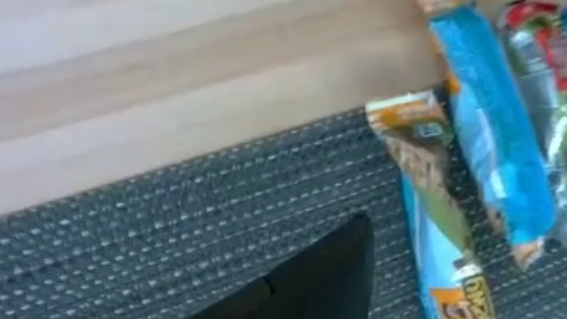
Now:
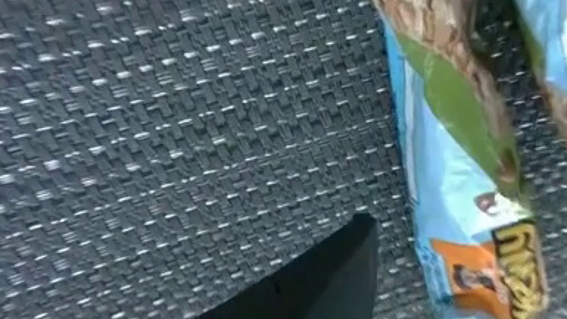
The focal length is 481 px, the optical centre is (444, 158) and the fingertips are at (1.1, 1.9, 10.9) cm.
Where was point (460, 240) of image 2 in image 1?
[445, 286]
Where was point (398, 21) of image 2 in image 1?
[414, 179]
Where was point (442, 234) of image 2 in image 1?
[435, 284]
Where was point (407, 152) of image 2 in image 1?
[415, 242]
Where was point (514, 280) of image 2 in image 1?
[475, 307]
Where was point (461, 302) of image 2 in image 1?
out of view
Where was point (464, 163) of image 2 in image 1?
[447, 245]
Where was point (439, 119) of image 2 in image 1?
[434, 223]
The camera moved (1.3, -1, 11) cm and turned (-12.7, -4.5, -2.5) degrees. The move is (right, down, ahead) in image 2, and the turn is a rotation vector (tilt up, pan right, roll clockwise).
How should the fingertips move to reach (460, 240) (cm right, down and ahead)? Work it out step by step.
In image 1: (445, 286)
Lens distortion: small
Corrected for the turn = (445, 286) rotated by (12.7, 4.5, 2.5) degrees = (479, 177)
Parallax in y = 177 − 240 = -63 px
Pixels from centre = 177 − 158 = 19 px
Depth = (focal length × move down − pixels from centre × move ahead) ÷ parallax = (481 × (-1) − 19 × 11) ÷ (-63) = (-481 − 209) ÷ (-63) = -690 ÷ (-63) = 11.0 cm
Right of the camera = (x − centre x) × depth ÷ focal length = (460 − 444) × 11.0 ÷ 481 = 0.4 cm
Down from the camera = (y − centre y) × depth ÷ focal length = (240 − 158) × 11.0 ÷ 481 = 1.9 cm
From the fingertips = (right, down, depth) − fingertips = (0.4, 1.9, 11.0) − (1.1, 1.9, 10.9) = (-0.7, 0.0, 0.1) cm
Is that point where the fingertips would close? yes
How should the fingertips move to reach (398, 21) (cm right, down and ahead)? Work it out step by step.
In image 1: (414, 179)
Lens distortion: small
Corrected for the turn = (414, 179) rotated by (12.7, 4.5, 2.5) degrees = (453, 71)
Parallax in x = 453 − 398 = 55 px
Pixels from centre = 453 − 444 = 9 px
Depth = (focal length × move right − pixels from centre × move ahead) ÷ parallax = (481 × 1.3 − 9 × 11) ÷ 55 = (625.3 − 99) ÷ 55 = 526.3 ÷ 55 = 9.6 cm
Right of the camera = (x − centre x) × depth ÷ focal length = (398 − 444) × 9.6 ÷ 481 = -0.9 cm
Down from the camera = (y − centre y) × depth ÷ focal length = (21 − 158) × 9.6 ÷ 481 = -2.7 cm
From the fingertips = (right, down, depth) − fingertips = (-0.9, -2.7, 9.6) − (1.1, 1.9, 10.9) = (-2.0, -4.6, -1.3) cm
Is that point where the fingertips would close? no
